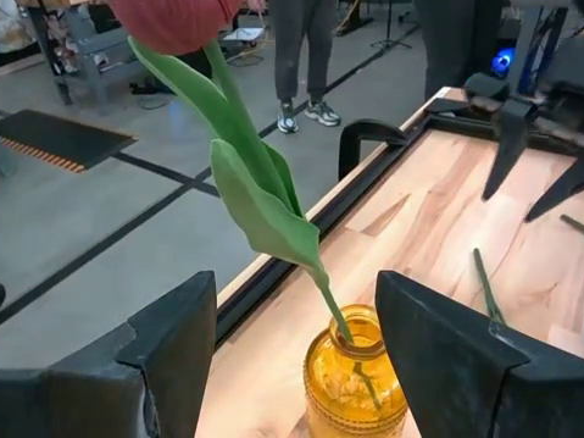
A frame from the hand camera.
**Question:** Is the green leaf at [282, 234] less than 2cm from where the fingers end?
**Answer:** no

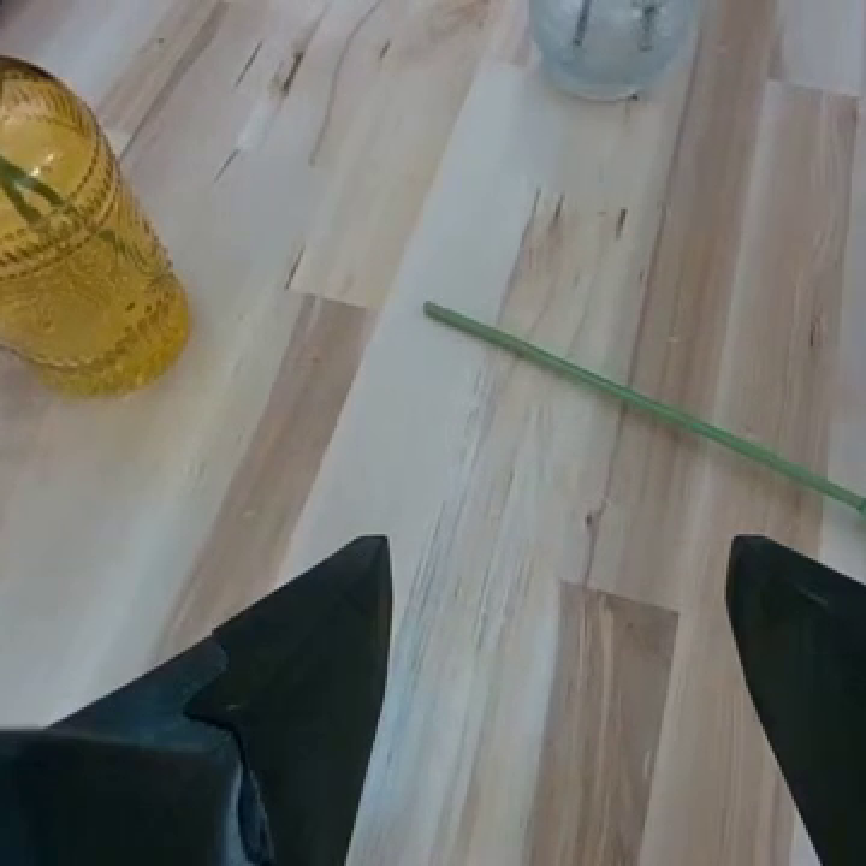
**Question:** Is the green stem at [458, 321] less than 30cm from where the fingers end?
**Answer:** yes

